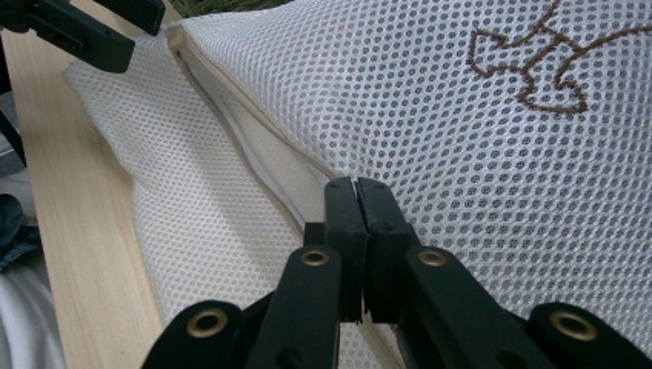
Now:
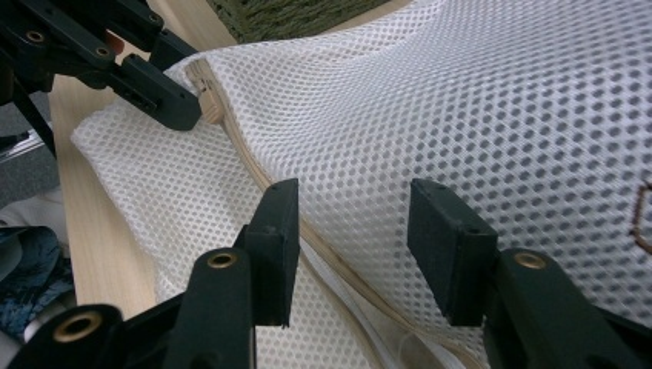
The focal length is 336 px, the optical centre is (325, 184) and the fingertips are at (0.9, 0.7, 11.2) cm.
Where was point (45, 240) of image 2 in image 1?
[9, 210]
